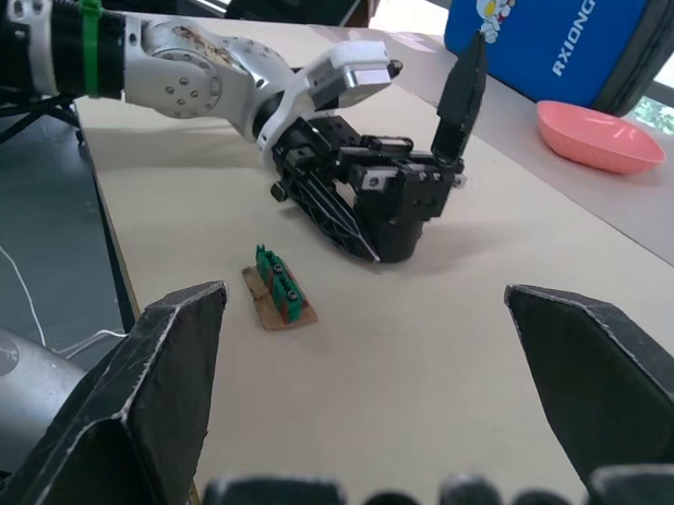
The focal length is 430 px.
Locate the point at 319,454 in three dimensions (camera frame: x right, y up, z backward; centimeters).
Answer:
(-0.7, -8.6, -18.2)

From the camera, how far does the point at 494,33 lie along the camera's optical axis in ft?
2.22

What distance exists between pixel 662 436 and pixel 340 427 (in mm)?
153

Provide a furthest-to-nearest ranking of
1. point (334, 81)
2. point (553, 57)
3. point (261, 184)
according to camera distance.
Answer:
point (553, 57), point (261, 184), point (334, 81)

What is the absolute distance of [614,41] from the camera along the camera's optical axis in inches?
20.60

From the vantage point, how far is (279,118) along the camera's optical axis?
286mm

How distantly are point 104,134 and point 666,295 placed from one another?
1.490ft

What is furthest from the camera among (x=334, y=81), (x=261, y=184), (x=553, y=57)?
(x=553, y=57)

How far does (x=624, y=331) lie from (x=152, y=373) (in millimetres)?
74

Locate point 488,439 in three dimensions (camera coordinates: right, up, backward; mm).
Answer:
(72, -88, -200)

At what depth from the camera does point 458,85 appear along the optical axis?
0.753 feet

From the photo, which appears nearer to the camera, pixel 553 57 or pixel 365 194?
pixel 365 194

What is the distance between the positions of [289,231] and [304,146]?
0.190ft

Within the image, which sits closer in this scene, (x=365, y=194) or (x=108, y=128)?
(x=365, y=194)

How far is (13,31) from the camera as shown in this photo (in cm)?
25.3

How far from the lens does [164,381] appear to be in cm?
6.7

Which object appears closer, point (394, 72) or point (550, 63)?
point (394, 72)

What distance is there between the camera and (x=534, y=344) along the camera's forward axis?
3.58 inches

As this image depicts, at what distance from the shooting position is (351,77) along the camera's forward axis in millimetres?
248

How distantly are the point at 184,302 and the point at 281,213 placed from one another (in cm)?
22.9

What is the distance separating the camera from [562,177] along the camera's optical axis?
1.459 feet

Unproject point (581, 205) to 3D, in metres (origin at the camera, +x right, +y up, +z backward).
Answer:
(0.237, 0.045, -0.403)

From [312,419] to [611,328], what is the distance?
151 millimetres
